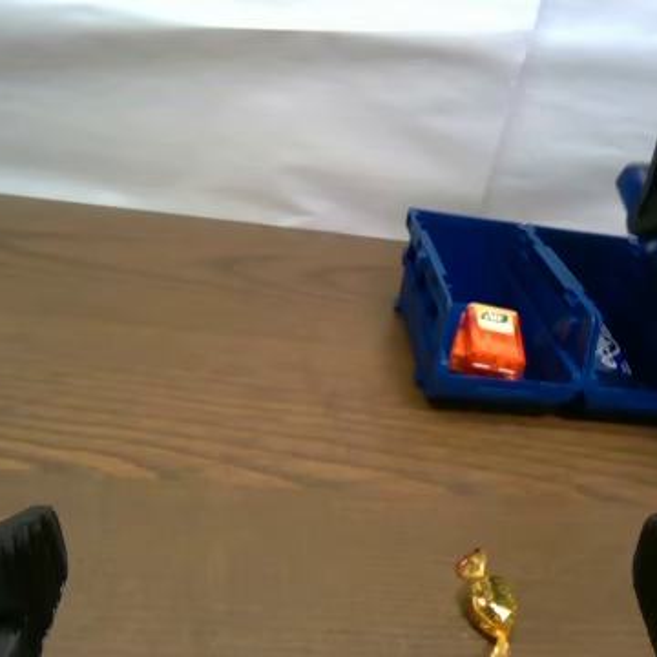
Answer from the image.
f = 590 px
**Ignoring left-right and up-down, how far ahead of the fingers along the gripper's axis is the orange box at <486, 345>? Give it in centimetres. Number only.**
27.7

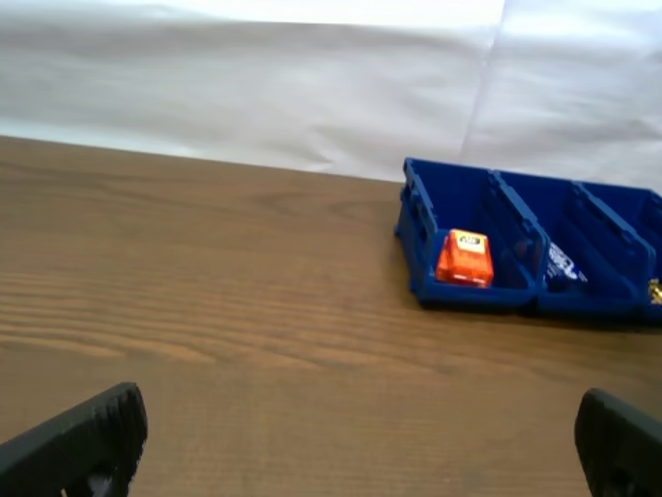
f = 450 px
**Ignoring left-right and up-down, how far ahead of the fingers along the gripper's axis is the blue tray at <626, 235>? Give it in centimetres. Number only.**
30.5

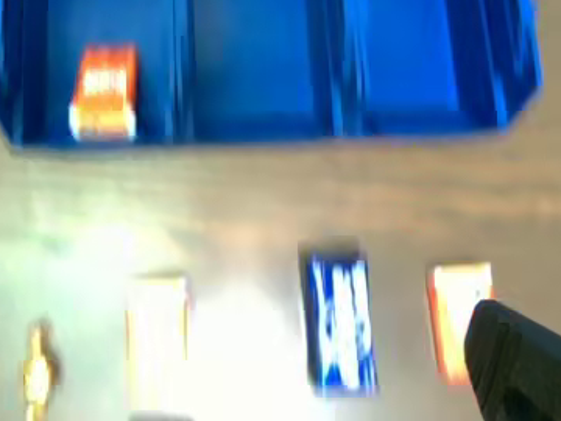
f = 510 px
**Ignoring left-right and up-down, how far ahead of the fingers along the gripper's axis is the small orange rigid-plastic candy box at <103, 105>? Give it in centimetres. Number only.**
18.6

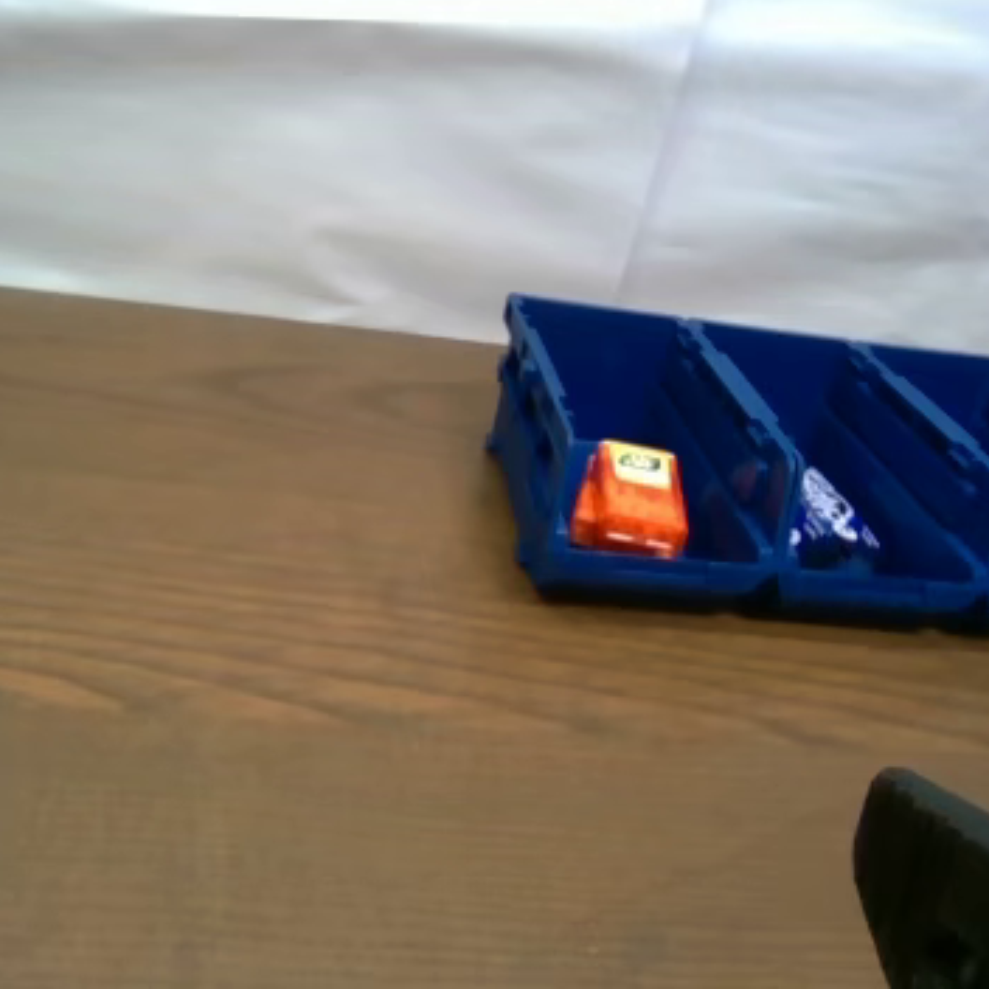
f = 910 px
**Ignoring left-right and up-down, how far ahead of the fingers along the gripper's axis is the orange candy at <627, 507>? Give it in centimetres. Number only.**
27.8

